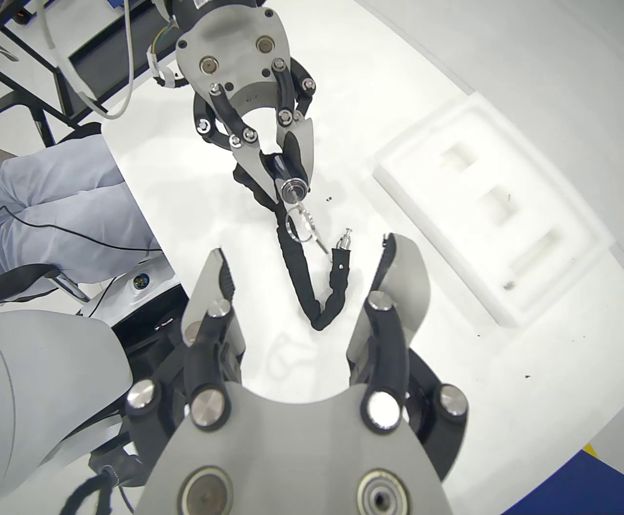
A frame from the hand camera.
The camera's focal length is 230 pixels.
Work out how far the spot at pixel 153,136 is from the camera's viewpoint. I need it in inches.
18.0 in

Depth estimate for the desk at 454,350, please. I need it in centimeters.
33.1 cm

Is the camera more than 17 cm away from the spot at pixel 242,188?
yes

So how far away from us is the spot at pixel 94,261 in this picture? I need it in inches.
21.1 in

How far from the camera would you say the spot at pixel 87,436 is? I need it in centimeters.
29.8 cm

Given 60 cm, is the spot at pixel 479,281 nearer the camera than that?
yes

